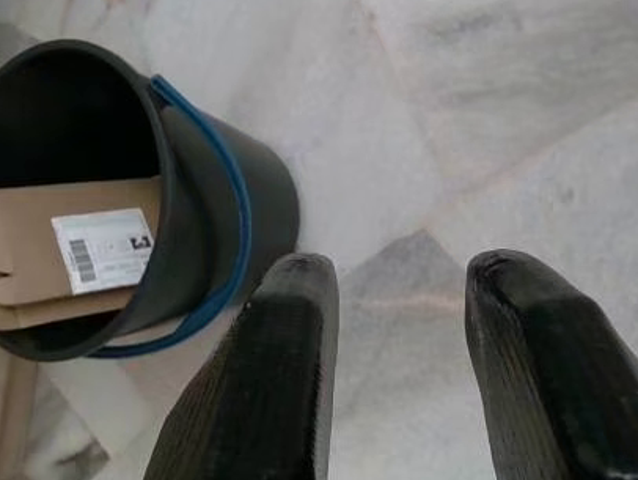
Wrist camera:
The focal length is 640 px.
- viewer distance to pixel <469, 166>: 0.691m
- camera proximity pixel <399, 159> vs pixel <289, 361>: pixel <289, 361>
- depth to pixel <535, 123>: 0.660m
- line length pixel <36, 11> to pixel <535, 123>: 0.833m
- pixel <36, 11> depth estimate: 1.061m
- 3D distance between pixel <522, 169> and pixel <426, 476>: 0.349m
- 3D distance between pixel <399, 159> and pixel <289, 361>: 0.681m
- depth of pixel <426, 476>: 0.700m
